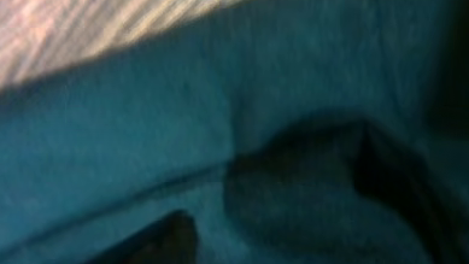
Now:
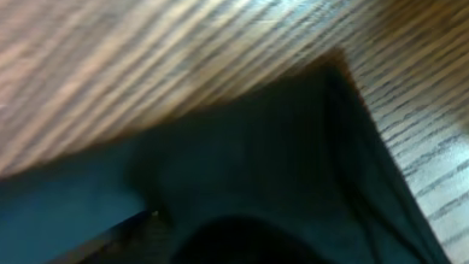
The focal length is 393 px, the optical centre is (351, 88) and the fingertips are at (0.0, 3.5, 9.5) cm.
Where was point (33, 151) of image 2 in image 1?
[128, 34]
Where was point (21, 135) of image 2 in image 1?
[118, 16]
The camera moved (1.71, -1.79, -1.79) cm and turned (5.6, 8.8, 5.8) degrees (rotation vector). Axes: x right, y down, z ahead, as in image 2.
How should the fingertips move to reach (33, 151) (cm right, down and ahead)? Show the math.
Match in image 1: (128, 34)
Lens distortion: small
With the camera's turn undone = (128, 34) rotated by (-5.6, -8.8, -5.8) degrees = (39, 97)
Shift in y = 97 - 151 = -54 px
Pixels from centre = 97 - 88 = 9 px
Depth = (focal length * move down - pixels from centre * move ahead) / shift = (393 * (-1.79) - 9 * (-1.79)) / (-54) = (-703.47 - (-16.11)) / (-54) = -687.36 / (-54) = 12.7 cm
Right of the camera = (x - centre x) * depth / focal length = (33 - 351) * 12.7 / 393 = -10.3 cm
Down from the camera = (y - centre y) * depth / focal length = (151 - 88) * 12.7 / 393 = 2.0 cm
From the fingertips = (right, down, depth) - fingertips = (-10.3, 2.0, 12.7) - (0.0, 3.5, 9.5) = (-10.3, -1.5, 3.2) cm
Would closing now pinch that exact spot? no
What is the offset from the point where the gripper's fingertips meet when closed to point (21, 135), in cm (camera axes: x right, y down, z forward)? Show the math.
Match in image 1: (118, 16)
Lens distortion: small
With the camera's turn undone = (118, 16) rotated by (-5.6, -8.8, -5.8) degrees = (26, 79)
Shift in y = 79 - 135 = -56 px
Pixels from centre = 79 - 88 = -9 px
Depth = (focal length * move down - pixels from centre * move ahead) / shift = (393 * (-1.79) - (-9) * (-1.79)) / (-56) = (-703.47 - 16.11) / (-56) = -719.58 / (-56) = 12.8 cm
Right of the camera ~ -10.9 cm
Down from the camera ~ 1.5 cm
From the fingertips = (right, down, depth) - fingertips = (-10.9, 1.5, 12.8) - (0.0, 3.5, 9.5) = (-10.9, -2.0, 3.3) cm
Would closing now pinch that exact spot? no
